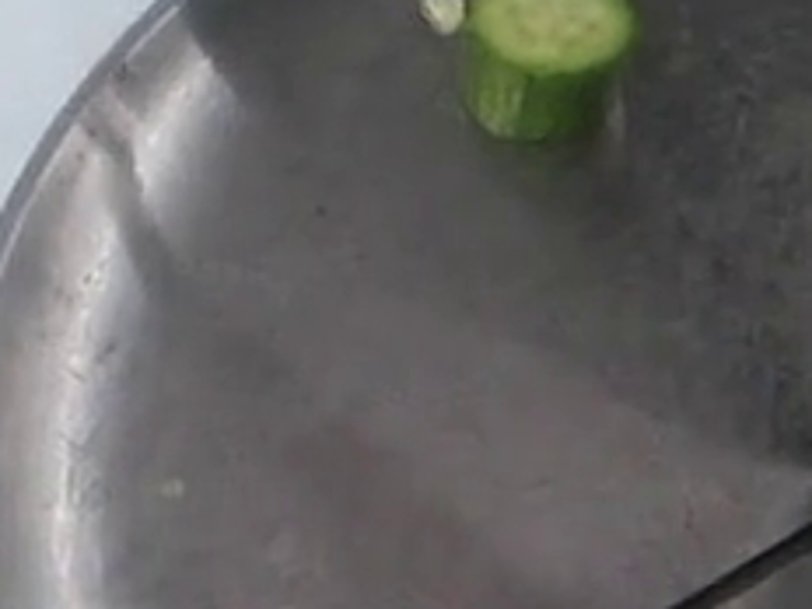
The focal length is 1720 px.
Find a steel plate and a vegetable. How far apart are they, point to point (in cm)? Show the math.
Steel plate: at (337, 386), depth ≈ 26.8 cm
Vegetable: at (547, 19), depth ≈ 28.6 cm
Gap in the image plane ≈ 6.9 cm
Depth gap = 28.6 - 26.8 = 1.8 cm
Total distance = √(gap in the image plane² + depth gap²) = √(6.9² + 1.8²) = 7.1 cm
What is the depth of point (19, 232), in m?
0.27
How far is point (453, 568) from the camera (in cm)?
25.5
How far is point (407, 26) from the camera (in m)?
0.29
